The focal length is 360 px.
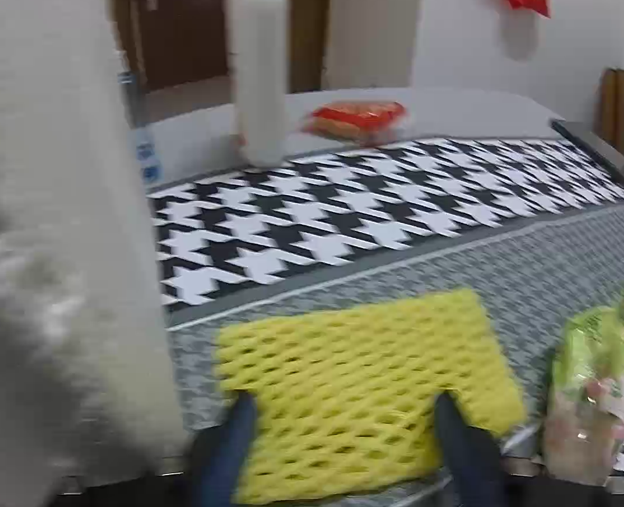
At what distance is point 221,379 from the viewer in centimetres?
12.9

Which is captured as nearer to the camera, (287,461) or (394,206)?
(287,461)

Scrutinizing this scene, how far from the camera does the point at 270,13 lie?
18.4 centimetres

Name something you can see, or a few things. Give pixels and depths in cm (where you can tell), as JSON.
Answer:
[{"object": "large white foam block", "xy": [3, 223]}, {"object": "green floral tissue pack", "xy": [596, 386], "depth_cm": 8.9}]

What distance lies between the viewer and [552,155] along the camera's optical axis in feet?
1.008

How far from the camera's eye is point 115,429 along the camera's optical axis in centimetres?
6.4

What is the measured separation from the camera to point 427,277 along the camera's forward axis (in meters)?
0.174

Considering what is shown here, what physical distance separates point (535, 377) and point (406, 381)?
0.067 metres

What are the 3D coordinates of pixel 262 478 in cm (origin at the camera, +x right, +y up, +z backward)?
(-1.7, -7.1, -9.7)

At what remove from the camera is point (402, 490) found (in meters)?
0.100

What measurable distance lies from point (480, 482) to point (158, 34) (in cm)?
381.4

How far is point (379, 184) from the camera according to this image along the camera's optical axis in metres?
0.239

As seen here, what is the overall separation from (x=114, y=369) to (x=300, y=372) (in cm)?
7.2

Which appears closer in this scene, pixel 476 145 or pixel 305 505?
pixel 305 505

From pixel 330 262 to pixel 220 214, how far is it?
0.079 m

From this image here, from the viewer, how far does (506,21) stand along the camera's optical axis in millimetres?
1075

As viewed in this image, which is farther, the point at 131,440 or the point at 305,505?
the point at 305,505

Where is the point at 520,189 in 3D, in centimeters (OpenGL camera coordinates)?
(16.1, 5.5, -24.5)
